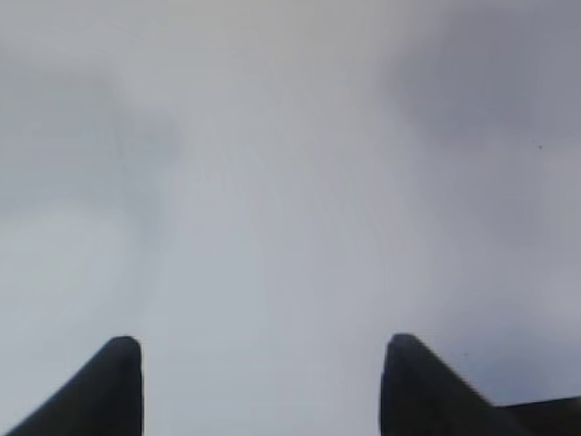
Depth of the spot at pixel (141, 265) from the viewer?
0.306 metres

Judging by depth only, is the spot at pixel (575, 125) nearer to the viewer than the spot at pixel (402, 404)?
no

please estimate depth for the spot at pixel (126, 401)
0.102 metres

The spot at pixel (52, 97): more than 0.2 metres from the lens or not?
yes

What's the distance to the spot at pixel (22, 55) from the camera position?
0.294 metres

i need the depth for the spot at pixel (368, 331)
0.323 metres

Measure how far the spot at pixel (402, 404) and the spot at pixel (368, 331) are from each other.
0.217 metres

